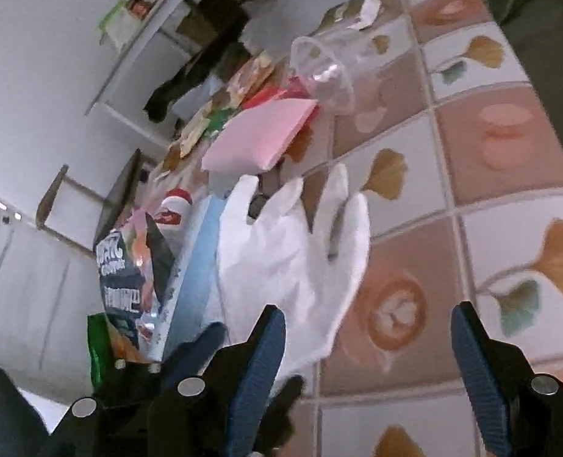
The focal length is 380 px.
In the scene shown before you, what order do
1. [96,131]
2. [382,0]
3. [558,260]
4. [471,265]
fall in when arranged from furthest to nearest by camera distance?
[96,131]
[382,0]
[471,265]
[558,260]

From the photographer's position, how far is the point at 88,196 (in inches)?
66.59

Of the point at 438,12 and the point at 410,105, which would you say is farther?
the point at 438,12

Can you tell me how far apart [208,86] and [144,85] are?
1.894 feet

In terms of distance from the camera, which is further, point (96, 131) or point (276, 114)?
point (96, 131)

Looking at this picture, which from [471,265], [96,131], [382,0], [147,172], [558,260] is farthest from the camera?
[96,131]

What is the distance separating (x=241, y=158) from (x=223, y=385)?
257 mm

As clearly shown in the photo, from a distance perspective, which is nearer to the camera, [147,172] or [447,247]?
[447,247]

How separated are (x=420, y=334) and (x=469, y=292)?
33 mm

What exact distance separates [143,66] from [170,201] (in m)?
1.621

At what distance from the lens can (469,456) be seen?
0.126m

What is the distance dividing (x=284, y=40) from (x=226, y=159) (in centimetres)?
125.3

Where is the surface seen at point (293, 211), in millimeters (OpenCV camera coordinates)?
(9, -13, 284)

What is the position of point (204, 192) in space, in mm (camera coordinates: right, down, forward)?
(-105, -47, 500)

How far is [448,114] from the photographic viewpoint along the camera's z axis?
23.4 cm

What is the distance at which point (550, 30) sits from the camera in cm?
70.8

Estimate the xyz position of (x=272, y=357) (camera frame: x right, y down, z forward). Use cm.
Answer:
(-0.4, 3.7, 10.4)

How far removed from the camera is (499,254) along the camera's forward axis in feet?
0.539

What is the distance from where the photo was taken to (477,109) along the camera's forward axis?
0.218m

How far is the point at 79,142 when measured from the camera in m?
1.798

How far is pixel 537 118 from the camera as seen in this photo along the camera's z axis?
0.190 m

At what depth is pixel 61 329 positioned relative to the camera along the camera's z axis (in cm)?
176.0
